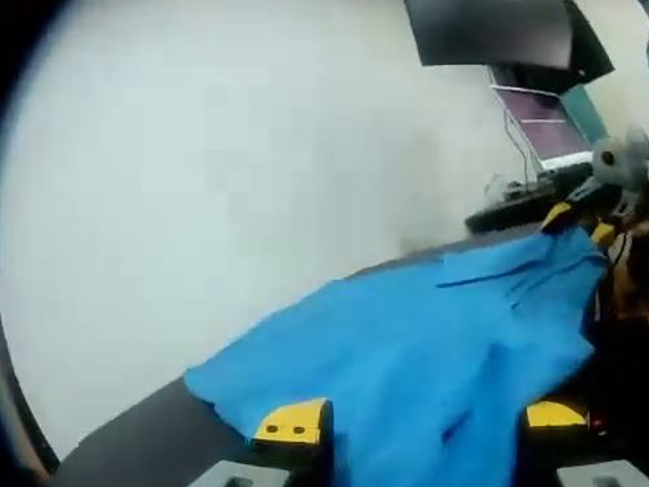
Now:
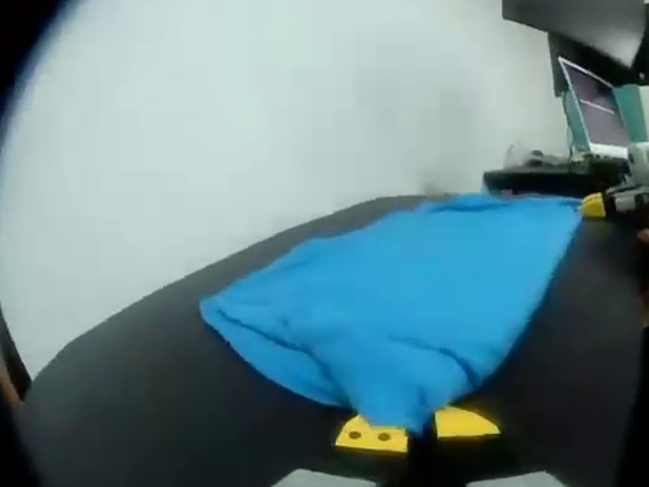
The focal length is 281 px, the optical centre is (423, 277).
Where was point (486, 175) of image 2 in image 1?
[467, 222]
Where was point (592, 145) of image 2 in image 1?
[545, 161]
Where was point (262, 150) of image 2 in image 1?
[237, 245]
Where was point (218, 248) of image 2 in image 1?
[213, 340]
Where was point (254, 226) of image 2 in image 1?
[242, 316]
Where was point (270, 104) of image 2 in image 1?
[236, 200]
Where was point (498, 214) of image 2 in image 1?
[445, 265]
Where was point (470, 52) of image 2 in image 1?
[423, 103]
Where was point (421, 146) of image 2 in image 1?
[392, 210]
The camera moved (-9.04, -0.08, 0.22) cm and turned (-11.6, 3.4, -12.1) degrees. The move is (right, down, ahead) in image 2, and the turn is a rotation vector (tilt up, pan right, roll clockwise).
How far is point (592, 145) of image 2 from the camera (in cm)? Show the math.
In image 1: (545, 161)
Lens distortion: too large to triangulate
Estimated depth ~ 51.0 cm
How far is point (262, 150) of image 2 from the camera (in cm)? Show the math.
In image 1: (237, 245)
Lens distortion: too large to triangulate
Estimated depth ~ 53.2 cm
